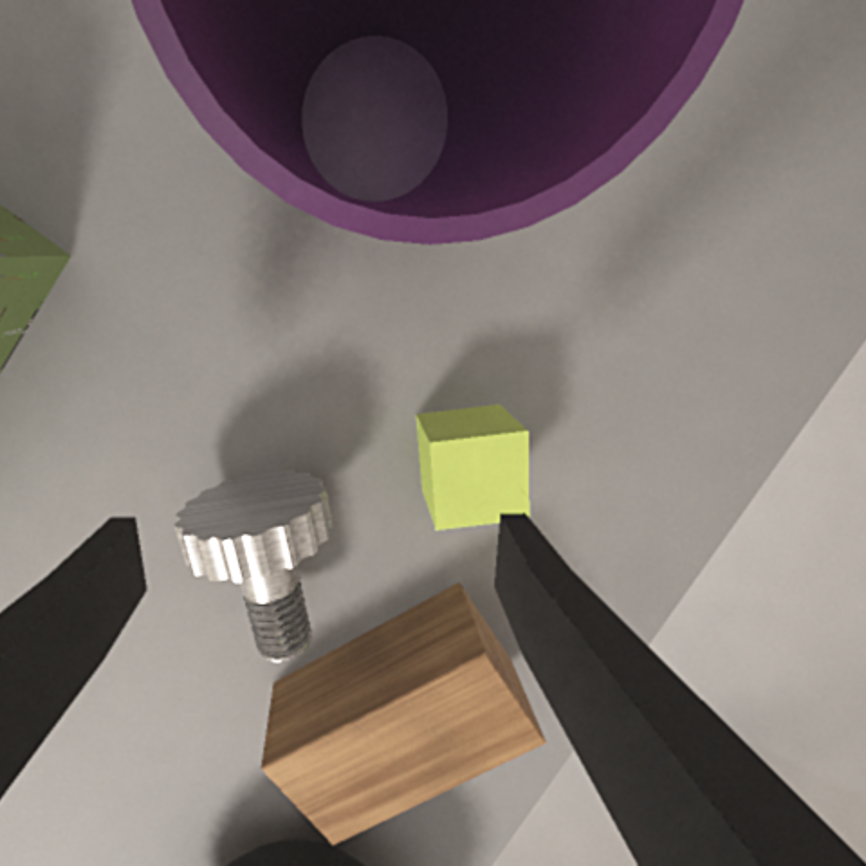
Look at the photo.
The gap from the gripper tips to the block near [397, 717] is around 8.4 centimetres.
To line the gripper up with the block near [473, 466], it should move 4.5 centimetres to the right and 0.9 centimetres up.
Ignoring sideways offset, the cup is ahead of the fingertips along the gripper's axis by 6.0 centimetres.
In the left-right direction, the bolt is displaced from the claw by 1.7 centimetres to the left.
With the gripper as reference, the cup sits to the right.
